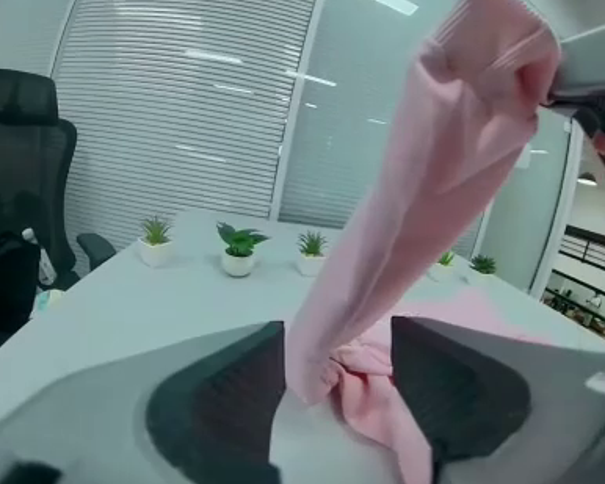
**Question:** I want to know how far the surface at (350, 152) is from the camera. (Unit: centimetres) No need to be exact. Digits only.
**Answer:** 88

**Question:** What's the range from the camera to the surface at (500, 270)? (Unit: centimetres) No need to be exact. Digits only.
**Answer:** 139

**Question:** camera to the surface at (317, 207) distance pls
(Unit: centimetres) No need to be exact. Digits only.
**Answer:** 94

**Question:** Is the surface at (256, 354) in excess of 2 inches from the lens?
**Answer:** yep

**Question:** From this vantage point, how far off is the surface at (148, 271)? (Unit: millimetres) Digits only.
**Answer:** 395

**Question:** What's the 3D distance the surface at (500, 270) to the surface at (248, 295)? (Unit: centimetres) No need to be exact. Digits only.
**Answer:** 181

